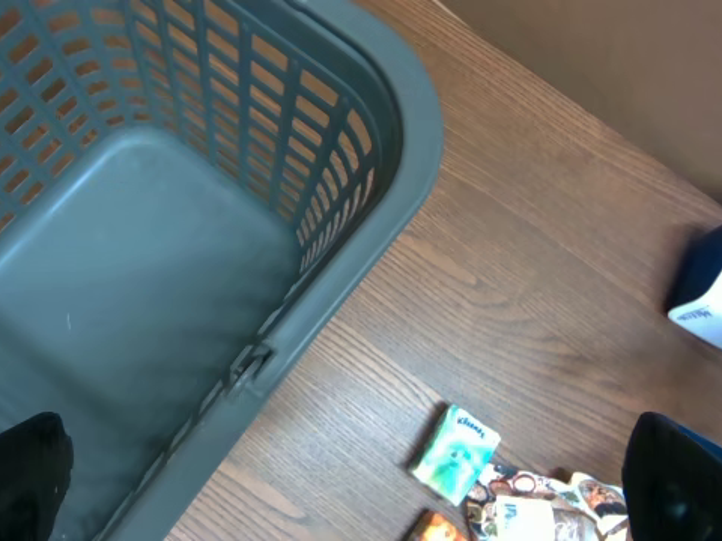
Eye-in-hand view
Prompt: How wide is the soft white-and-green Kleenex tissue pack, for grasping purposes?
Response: 54 mm.

